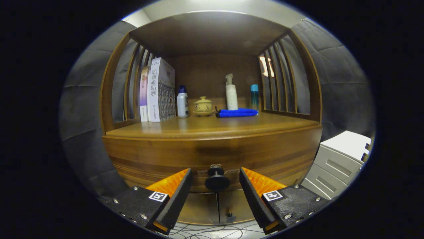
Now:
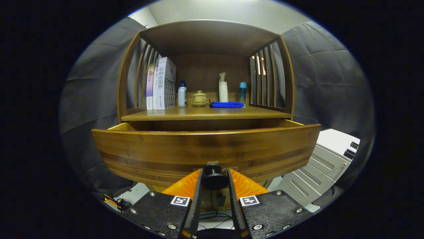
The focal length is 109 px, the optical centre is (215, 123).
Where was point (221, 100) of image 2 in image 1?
[230, 107]
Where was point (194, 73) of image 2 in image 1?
[196, 76]
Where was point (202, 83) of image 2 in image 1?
[206, 87]
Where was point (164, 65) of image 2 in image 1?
[158, 67]
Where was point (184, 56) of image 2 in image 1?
[184, 57]
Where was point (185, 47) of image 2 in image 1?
[184, 47]
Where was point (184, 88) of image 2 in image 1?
[184, 94]
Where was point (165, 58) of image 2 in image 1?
[159, 59]
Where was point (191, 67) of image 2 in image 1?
[192, 70]
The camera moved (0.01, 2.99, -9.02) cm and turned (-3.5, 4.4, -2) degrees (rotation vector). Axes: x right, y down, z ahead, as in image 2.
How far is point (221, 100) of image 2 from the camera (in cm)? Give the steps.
Match in image 1: (230, 107)
Lens distortion: too large to triangulate
Estimated depth: about 51.8 cm
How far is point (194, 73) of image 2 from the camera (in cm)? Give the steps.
Match in image 1: (196, 76)
Lens distortion: too large to triangulate
Estimated depth: about 54.3 cm
